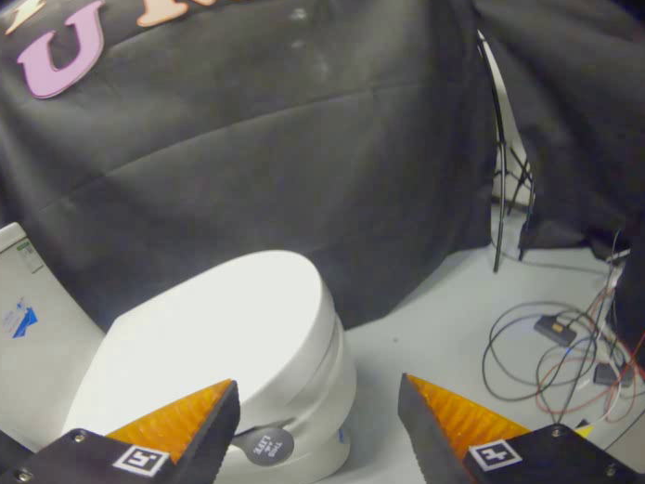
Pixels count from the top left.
- Along the viewing direction, how far away is the surface at (x=368, y=469)? Report lengths in mm.
- about 337 millimetres
- Which is further into the scene, the surface at (x=574, y=246) or the surface at (x=135, y=172)?
- the surface at (x=574, y=246)
- Work out how far the surface at (x=143, y=167) is from the surface at (x=271, y=130). Report lengths in mm.
- about 276 millimetres
